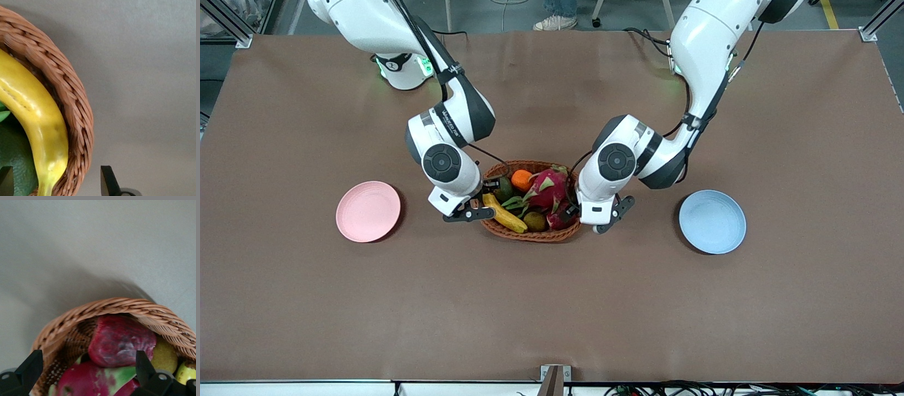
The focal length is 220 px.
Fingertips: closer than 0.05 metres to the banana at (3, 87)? No.
